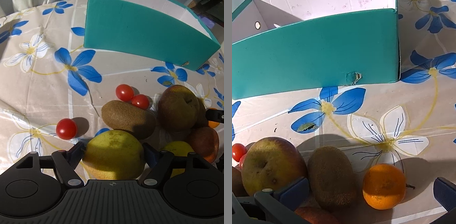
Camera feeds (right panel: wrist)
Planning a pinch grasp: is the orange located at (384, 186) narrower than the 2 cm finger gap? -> no
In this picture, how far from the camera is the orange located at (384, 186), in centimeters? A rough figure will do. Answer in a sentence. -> The z-distance from the camera to the orange located at (384, 186) is 16 cm.
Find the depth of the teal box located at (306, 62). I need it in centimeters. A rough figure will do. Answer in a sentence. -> From where the picture was taken, the teal box located at (306, 62) is about 21 cm away.
